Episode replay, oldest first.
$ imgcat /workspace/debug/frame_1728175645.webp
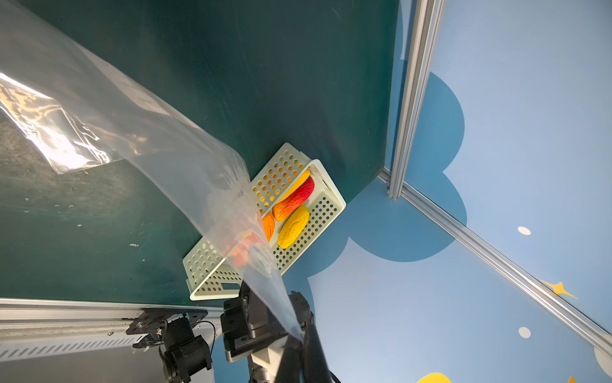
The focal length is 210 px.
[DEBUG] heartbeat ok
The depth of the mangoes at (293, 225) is 547 mm.
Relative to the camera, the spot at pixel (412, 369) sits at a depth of 603 mm.
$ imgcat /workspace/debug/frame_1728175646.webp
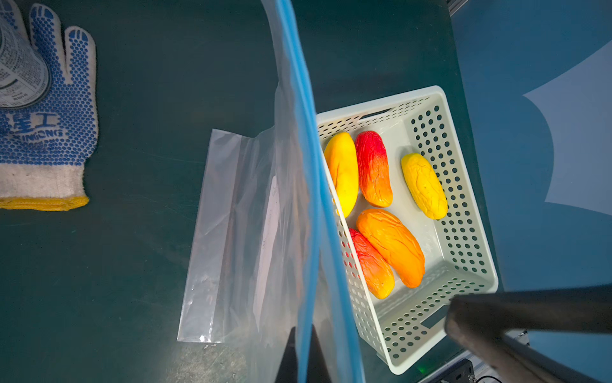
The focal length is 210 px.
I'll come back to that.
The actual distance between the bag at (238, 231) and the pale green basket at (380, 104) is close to 255 mm.
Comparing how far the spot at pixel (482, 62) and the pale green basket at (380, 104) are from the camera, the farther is the spot at pixel (482, 62).
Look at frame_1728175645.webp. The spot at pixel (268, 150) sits 395 mm from the camera.
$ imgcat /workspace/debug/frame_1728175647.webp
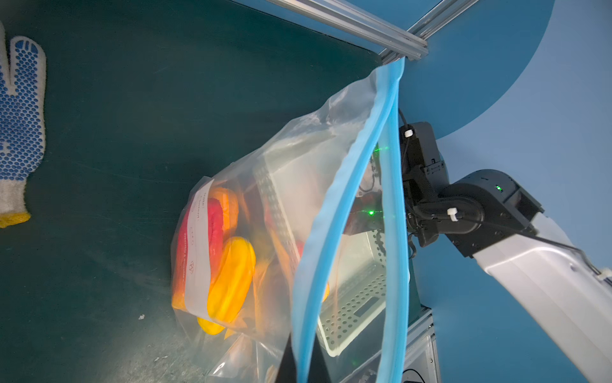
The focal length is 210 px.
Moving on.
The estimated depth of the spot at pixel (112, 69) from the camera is 278 mm.
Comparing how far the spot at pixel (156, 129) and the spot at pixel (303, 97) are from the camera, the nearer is the spot at pixel (156, 129).
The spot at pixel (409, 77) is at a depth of 550 mm.
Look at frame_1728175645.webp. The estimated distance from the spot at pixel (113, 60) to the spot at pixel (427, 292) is 801 mm.
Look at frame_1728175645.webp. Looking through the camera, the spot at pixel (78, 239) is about 291 mm away.
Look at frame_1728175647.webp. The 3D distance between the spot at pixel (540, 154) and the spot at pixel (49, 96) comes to 758 mm.
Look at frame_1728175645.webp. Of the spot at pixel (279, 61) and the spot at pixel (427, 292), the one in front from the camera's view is the spot at pixel (279, 61).
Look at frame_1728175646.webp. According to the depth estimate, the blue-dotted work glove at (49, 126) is 227 mm from the camera.
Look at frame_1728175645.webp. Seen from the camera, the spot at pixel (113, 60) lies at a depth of 207 mm.
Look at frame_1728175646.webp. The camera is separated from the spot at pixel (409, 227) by 394 mm.
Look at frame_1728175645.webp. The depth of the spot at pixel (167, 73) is 237 mm.
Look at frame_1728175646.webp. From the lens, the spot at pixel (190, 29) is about 287 mm away.
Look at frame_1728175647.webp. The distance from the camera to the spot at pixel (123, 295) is 275 mm.
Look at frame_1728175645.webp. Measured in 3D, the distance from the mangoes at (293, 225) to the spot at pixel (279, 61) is 340 mm.
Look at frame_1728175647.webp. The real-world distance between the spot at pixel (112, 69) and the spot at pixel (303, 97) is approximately 297 mm.
